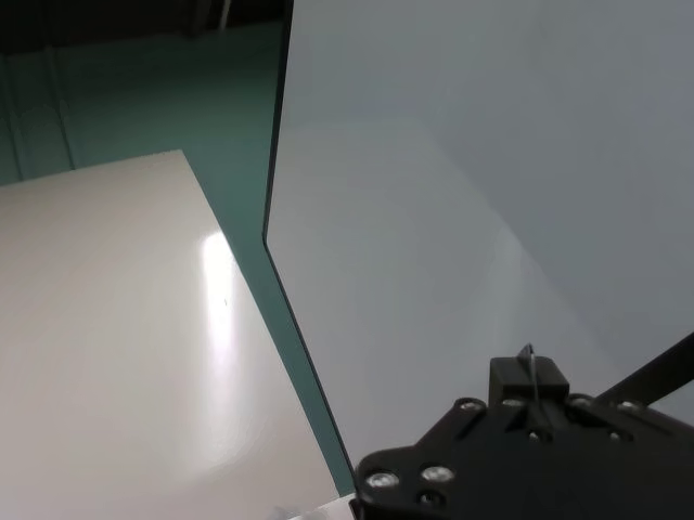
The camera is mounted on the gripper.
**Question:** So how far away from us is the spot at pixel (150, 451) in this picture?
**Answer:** 1.29 m

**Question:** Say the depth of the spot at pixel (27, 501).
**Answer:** 1.20 m

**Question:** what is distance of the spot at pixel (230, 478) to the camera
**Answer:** 1.27 m

